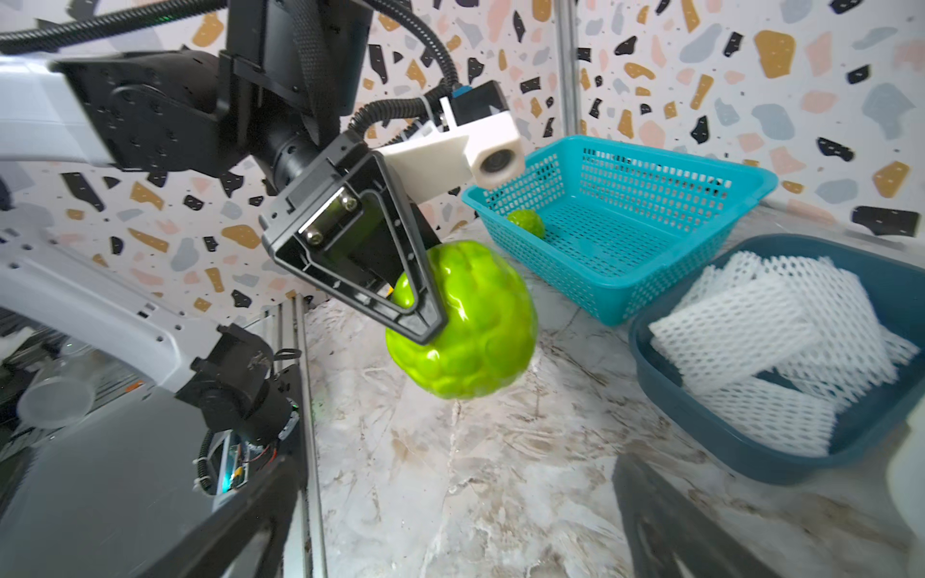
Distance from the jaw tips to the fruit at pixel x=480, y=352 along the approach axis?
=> 5.2 centimeters
